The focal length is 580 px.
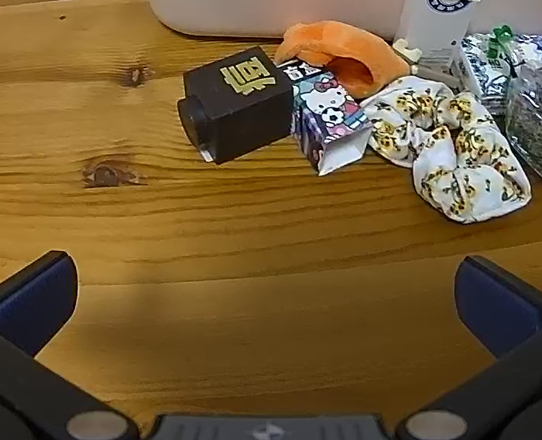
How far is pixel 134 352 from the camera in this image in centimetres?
21.3

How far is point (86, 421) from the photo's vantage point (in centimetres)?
6.6

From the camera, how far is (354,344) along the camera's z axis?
0.22m

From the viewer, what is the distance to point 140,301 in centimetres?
22.4

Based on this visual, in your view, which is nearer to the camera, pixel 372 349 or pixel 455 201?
pixel 372 349

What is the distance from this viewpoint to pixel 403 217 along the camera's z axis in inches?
9.76

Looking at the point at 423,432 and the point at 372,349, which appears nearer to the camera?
the point at 423,432

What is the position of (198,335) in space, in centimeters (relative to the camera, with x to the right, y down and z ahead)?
(-2.7, 4.5, 21.8)

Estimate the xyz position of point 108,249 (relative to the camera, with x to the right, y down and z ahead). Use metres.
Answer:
(-0.068, 0.014, 0.236)

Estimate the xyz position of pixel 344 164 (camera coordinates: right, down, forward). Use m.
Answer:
(0.034, -0.025, 0.262)

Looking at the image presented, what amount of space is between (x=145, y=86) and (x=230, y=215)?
0.09 metres

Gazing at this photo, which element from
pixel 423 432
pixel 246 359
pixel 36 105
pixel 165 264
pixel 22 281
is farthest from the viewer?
pixel 36 105

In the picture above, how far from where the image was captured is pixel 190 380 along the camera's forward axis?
0.683ft

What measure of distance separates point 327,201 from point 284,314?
5.7 centimetres

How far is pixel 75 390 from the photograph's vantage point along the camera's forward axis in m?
0.07

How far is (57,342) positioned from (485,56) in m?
0.24

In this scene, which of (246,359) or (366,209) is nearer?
(246,359)

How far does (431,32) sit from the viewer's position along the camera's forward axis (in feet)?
0.87

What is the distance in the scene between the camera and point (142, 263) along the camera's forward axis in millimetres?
234

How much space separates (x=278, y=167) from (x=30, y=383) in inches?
7.79

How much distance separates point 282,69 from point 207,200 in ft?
0.23

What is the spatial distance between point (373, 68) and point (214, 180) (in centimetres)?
8.8

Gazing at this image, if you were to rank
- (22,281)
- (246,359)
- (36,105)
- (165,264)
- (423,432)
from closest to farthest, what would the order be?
(423,432)
(22,281)
(246,359)
(165,264)
(36,105)
